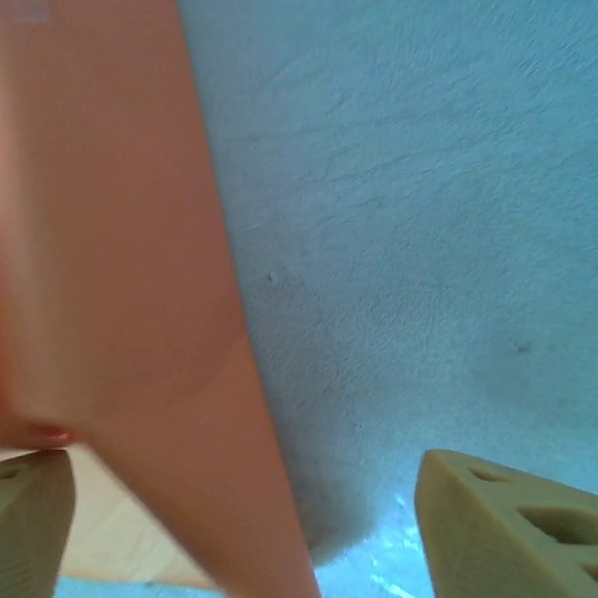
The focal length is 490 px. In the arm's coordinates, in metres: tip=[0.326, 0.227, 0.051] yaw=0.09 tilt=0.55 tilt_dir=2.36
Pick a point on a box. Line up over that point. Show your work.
Box: pixel (127, 538)
Where the gripper would land: (299, 417)
Error right in the image ≈ -0.054 m
Error up in the image ≈ -0.043 m
Image right, in the arm's axes = (cos(yaw), sin(yaw)) = (cos(0.09), sin(0.09)) = (0.996, 0.090)
Image up, in the arm's axes = (-sin(yaw), cos(yaw)) = (-0.090, 0.996)
Move = error right × image right + error up × image up = -0.054 × (0.996, 0.090) + (-0.043) × (-0.090, 0.996) = (-0.050, -0.048) m
New position = tip + move = (0.326, 0.227) + (-0.050, -0.048) = (0.276, 0.179) m
Distance to move = √((-0.050)² + (-0.048)²) = 0.069 m
Lined up before moving (within 0.02 m)? 0.069 ≥ 0.02, so no
